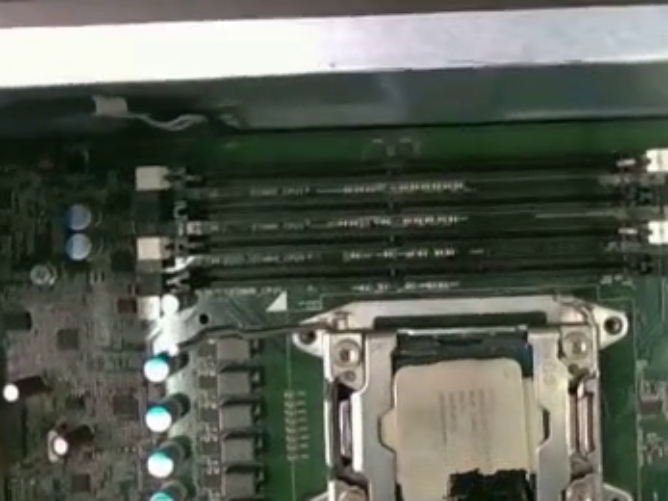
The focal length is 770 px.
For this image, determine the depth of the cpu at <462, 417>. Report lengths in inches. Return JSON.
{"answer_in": 9.0}
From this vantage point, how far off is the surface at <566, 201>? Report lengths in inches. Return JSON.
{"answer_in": 8.9}
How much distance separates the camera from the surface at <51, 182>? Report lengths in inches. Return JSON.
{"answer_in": 9.8}
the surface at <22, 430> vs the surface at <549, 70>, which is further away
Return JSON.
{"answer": "surface at <22, 430>"}
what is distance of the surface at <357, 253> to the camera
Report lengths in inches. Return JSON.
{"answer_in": 9.3}
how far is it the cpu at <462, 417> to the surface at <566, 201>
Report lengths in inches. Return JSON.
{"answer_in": 2.8}
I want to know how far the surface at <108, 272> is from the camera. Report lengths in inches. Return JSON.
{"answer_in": 9.8}
